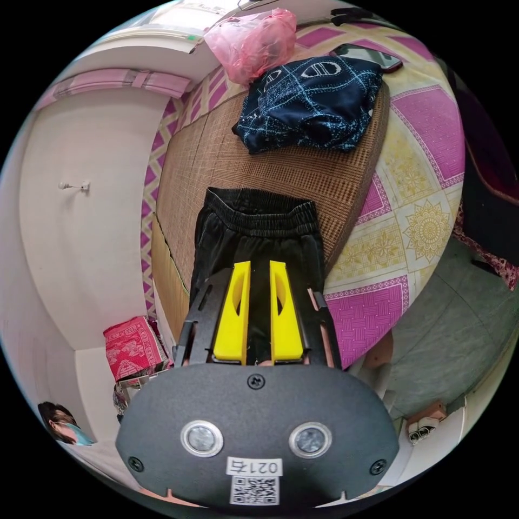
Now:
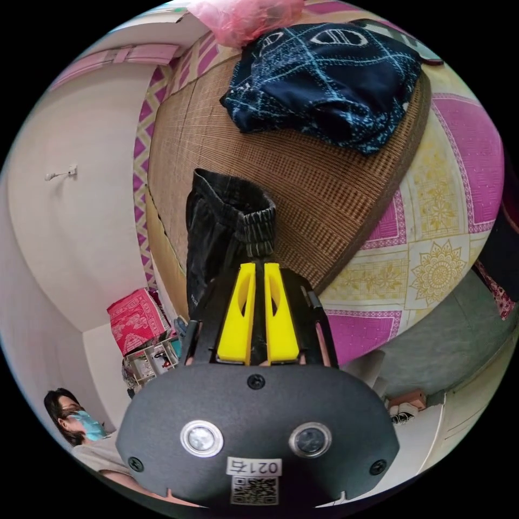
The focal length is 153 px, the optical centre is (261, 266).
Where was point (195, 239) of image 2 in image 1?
[203, 253]
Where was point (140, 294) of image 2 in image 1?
[138, 322]
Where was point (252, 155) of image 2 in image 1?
[259, 170]
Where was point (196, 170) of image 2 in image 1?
[209, 188]
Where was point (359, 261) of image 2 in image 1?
[356, 236]
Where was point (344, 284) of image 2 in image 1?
[347, 261]
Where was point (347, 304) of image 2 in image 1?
[353, 281]
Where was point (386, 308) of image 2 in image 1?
[391, 276]
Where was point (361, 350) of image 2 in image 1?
[377, 331]
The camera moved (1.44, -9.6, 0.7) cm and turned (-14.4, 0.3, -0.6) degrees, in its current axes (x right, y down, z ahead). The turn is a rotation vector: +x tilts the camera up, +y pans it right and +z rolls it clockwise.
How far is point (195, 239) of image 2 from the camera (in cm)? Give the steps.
In image 1: (203, 253)
Lens distortion: small
With the camera's turn undone = (203, 253) rotated by (14.4, -0.3, 0.6) degrees = (199, 212)
Shift in y = 212 - 239 = -27 px
Pixels from centre = 212 - 266 = -54 px
Depth = (focal length * move down - pixels from centre * move ahead) / shift = (153 * (-9.6) - (-54) * 0.7) / (-27) = (-1468.8 - (-37.8)) / (-27) = -1431 / (-27) = 53.0 cm
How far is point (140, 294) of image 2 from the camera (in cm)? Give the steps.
In image 1: (138, 322)
Lens distortion: too large to triangulate
Depth by eye ~ 220.5 cm
